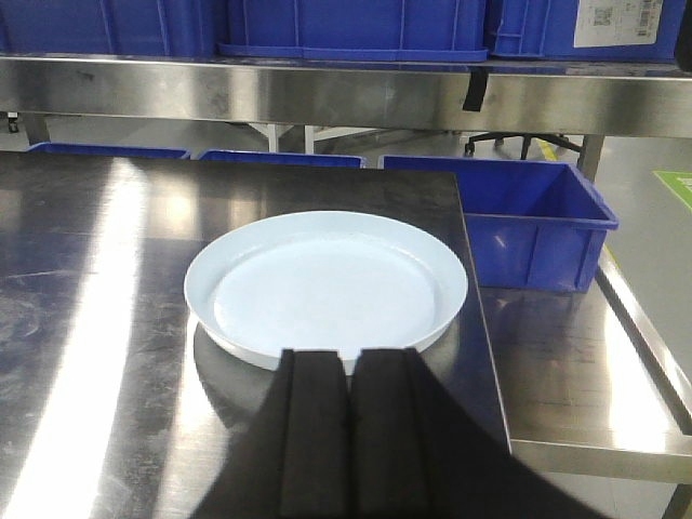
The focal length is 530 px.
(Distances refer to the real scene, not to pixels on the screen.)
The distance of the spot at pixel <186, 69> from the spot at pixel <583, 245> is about 83.4 centimetres.
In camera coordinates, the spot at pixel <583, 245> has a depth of 106.5 centimetres.
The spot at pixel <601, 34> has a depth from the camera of 68.7 centimetres.
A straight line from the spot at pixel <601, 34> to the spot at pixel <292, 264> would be 54.2 centimetres long.
